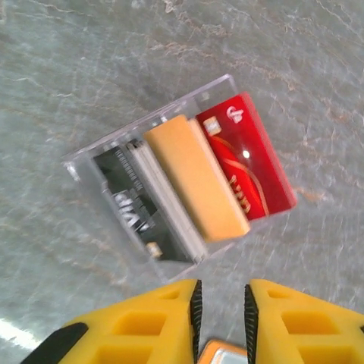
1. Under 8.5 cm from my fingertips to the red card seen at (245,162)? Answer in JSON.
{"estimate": false}
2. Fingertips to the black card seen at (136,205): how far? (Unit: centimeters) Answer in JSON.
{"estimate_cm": 12}
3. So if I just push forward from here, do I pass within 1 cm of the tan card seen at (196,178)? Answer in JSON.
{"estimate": false}
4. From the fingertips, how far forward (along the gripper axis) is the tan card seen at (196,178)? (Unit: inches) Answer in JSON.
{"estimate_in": 4}
